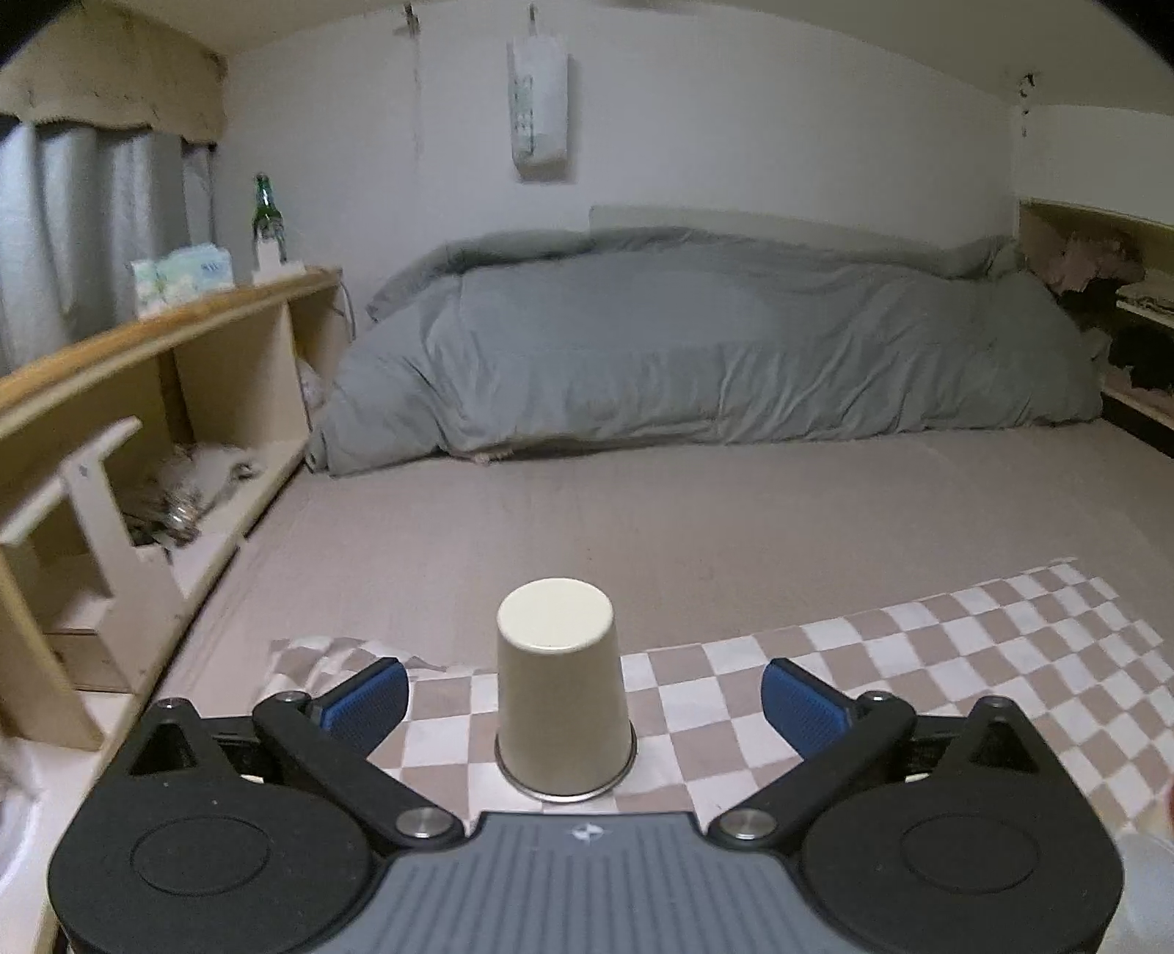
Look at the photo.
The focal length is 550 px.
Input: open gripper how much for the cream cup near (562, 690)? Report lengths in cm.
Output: Approximately 6.4 centimeters.
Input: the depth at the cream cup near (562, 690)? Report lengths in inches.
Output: Approximately 9.9 inches.
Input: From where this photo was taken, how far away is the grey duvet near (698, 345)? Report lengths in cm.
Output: Approximately 88.7 centimeters.
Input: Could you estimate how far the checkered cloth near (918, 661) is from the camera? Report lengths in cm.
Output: Approximately 34.6 centimeters.
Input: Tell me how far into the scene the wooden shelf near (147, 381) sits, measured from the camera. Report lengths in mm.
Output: Approximately 684 millimeters.
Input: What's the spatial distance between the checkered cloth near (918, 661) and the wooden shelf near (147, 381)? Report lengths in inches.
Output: Approximately 43.5 inches.
